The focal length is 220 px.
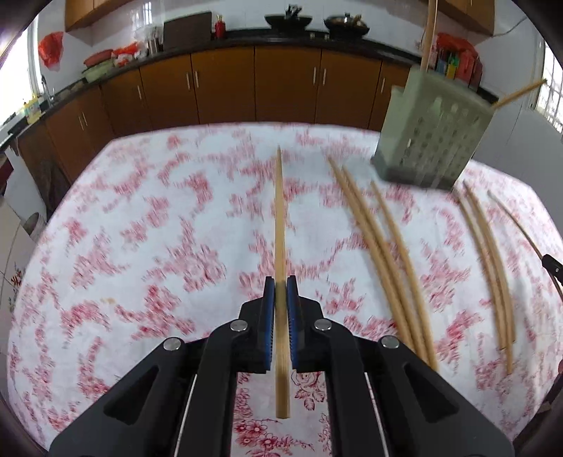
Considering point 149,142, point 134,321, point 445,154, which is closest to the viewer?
point 134,321

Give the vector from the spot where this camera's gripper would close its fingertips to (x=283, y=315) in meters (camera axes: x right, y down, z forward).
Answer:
(0.001, 0.014, -0.015)

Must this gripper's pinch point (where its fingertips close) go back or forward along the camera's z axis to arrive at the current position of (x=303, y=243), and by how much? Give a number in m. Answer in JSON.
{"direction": "forward", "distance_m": 0.046}

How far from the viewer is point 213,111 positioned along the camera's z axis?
1190 millimetres

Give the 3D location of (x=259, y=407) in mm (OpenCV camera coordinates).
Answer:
(-13, 108, 97)

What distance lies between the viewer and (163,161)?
0.25 meters

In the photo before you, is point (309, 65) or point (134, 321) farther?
point (309, 65)

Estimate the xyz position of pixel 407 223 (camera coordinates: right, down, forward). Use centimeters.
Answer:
(12.9, -0.5, 19.6)

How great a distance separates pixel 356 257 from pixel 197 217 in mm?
145

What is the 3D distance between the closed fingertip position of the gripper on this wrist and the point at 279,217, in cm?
5.5

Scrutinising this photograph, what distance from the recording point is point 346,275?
159 mm

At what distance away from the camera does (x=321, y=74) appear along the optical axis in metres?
1.01

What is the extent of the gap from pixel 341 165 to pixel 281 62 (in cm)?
111.7

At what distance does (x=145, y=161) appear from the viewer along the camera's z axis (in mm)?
250

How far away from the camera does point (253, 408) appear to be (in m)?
0.10

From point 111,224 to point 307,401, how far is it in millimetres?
236

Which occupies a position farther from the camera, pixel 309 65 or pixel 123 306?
pixel 309 65

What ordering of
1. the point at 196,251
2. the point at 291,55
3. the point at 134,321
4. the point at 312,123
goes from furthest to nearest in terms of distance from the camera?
1. the point at 312,123
2. the point at 291,55
3. the point at 196,251
4. the point at 134,321

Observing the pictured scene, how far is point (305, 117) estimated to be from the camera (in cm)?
124.4

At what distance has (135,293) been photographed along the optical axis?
137 millimetres

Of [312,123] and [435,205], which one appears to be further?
[312,123]

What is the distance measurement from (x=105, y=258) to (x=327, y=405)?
8.47 inches

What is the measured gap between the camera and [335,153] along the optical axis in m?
0.27

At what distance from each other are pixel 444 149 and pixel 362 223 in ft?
0.48

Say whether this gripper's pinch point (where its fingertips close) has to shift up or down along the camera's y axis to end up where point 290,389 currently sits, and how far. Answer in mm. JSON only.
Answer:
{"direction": "down", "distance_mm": 64}

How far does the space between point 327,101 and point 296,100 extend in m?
0.20

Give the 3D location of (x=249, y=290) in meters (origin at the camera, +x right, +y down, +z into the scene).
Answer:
(-0.022, 0.044, 0.149)
